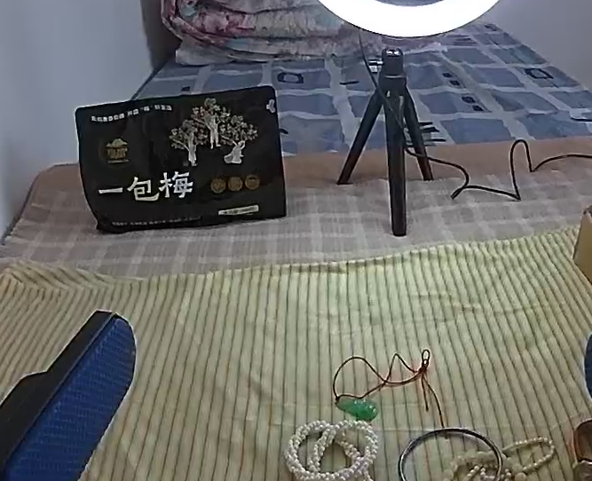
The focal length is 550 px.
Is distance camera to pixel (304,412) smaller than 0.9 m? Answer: Yes
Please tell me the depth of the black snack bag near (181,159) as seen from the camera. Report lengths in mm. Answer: Roughly 605 mm
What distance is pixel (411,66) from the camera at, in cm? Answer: Roughly 120.8 cm
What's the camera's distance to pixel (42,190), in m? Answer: Roughly 0.700 m
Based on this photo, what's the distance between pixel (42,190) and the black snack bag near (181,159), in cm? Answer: Roughly 24.4 cm
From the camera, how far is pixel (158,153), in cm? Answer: Roughly 60.0 cm
